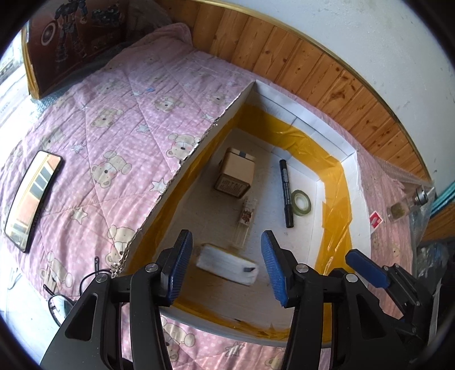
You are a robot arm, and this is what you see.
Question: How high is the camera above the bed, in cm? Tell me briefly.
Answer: The lens's height over the bed is 22.5 centimeters.

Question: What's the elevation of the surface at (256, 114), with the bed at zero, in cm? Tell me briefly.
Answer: Relative to the bed, the height of the surface at (256, 114) is 6.0 centimeters.

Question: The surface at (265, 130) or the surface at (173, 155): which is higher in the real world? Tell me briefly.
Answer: The one that's higher is the surface at (265, 130).

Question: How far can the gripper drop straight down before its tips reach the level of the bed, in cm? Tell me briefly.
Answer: The fingertips are 9.9 centimeters off the bed.

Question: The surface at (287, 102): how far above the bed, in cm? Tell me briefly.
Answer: The surface at (287, 102) is 11.1 centimeters above the bed.

